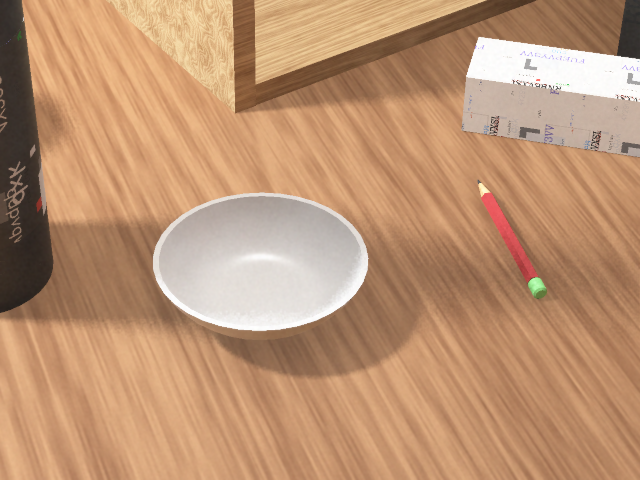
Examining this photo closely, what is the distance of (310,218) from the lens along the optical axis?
816 millimetres

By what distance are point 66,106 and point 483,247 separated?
0.892 ft

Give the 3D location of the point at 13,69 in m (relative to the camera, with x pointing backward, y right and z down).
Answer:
(-0.717, -0.141, -0.079)

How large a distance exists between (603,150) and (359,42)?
16.9 centimetres

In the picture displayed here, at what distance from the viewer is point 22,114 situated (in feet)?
2.415

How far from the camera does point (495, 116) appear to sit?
90.6 centimetres

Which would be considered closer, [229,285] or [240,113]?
[229,285]

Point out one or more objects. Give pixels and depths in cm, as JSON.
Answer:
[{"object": "pencil", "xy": [512, 243], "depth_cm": 82.6}]

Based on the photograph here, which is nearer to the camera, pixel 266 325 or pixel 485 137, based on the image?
pixel 266 325

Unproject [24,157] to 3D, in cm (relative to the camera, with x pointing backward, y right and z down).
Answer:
(-74.9, -14.2, -4.0)

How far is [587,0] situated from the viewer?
1.038m

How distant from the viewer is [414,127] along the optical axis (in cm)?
92.0

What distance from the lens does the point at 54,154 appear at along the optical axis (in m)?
0.894

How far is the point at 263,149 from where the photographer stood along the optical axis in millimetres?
901

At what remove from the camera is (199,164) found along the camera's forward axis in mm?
889

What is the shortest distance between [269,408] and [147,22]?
34.2 centimetres

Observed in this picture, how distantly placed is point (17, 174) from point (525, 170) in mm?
298

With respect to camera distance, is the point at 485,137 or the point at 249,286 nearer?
the point at 249,286
